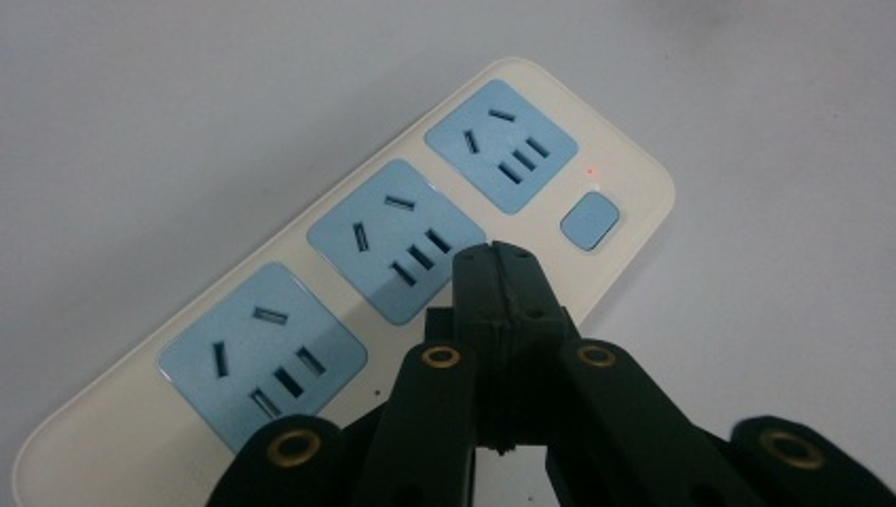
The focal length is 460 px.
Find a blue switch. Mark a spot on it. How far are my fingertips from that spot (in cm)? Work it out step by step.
Where the fingertips would meet: at (487, 284), depth ≈ 11.4 cm
Blue switch: at (588, 220), depth ≈ 12.6 cm
Forward = object depth − fingertip depth = 12.6 − 11.4 = 1.2 cm
Right of the fingertips ≈ 2.9 cm
Down from the fingertips ≈ -1.7 cm
Distance = √(forward² + right² + down²) = √(1.2² + 2.9² + (-1.7)²) = 3.6 cm
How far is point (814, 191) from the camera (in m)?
0.177
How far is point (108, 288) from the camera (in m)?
0.132
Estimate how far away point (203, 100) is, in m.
0.157
